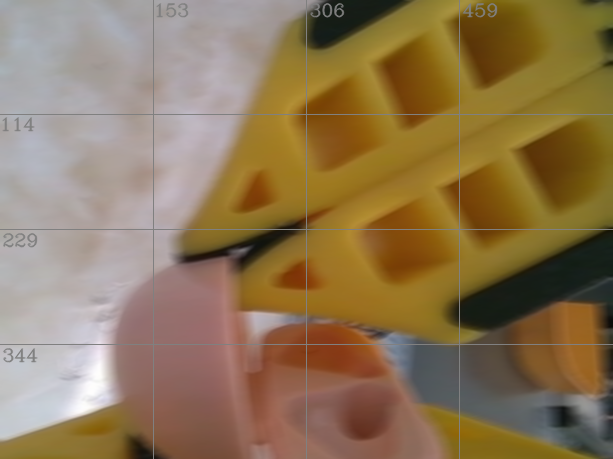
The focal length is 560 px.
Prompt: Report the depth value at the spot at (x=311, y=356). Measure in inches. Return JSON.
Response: {"value_in": 3.3}

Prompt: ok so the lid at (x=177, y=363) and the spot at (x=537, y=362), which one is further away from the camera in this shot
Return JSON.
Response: {"value": "spot at (x=537, y=362)"}

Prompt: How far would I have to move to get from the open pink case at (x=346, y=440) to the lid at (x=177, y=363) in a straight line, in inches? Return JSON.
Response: {"value_in": 0.9}

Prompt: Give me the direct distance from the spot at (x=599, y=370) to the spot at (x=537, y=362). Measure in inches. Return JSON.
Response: {"value_in": 4.2}

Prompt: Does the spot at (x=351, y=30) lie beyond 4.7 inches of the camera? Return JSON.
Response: {"value": false}

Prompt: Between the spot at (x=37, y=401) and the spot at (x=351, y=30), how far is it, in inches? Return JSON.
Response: {"value_in": 10.9}

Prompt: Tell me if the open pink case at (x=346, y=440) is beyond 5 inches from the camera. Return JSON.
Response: {"value": false}

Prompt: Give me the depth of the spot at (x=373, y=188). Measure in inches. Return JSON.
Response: {"value_in": 3.0}

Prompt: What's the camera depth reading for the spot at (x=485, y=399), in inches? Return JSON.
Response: {"value_in": 25.6}

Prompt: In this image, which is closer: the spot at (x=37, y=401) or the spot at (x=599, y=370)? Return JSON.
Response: {"value": "spot at (x=37, y=401)"}

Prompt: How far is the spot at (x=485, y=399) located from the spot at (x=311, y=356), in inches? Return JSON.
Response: {"value_in": 24.7}

